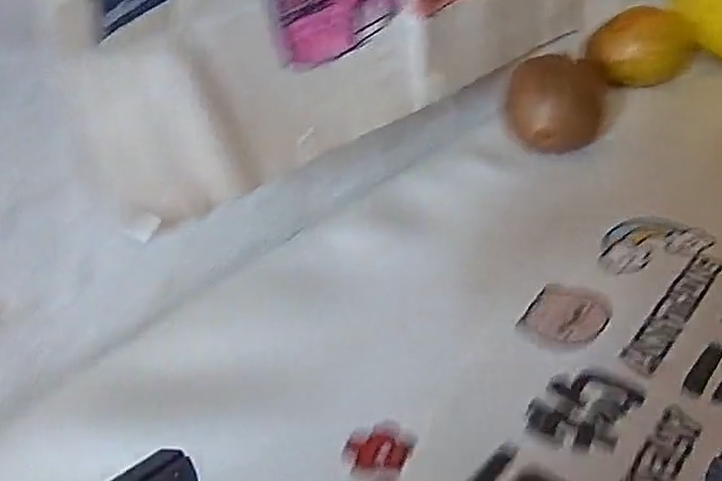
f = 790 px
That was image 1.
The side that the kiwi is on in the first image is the right.
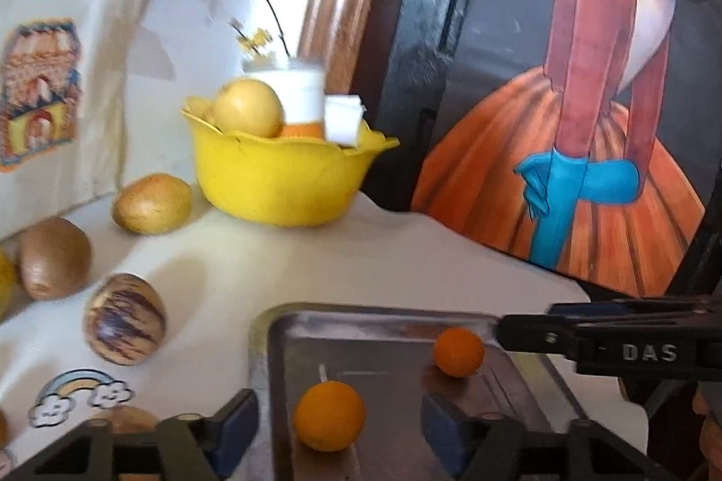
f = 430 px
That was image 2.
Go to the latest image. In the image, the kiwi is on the left.
